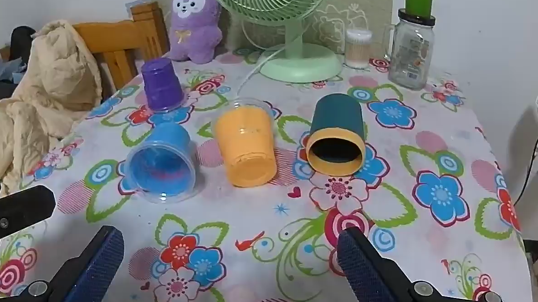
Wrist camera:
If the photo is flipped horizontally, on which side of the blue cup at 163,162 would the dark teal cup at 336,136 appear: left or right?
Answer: Left
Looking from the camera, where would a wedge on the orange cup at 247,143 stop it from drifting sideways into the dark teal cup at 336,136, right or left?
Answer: Right
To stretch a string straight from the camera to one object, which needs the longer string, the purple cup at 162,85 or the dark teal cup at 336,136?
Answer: The purple cup
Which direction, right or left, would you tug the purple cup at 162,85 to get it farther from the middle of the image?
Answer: Left
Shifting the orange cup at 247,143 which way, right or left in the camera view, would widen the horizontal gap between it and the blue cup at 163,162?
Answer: Right
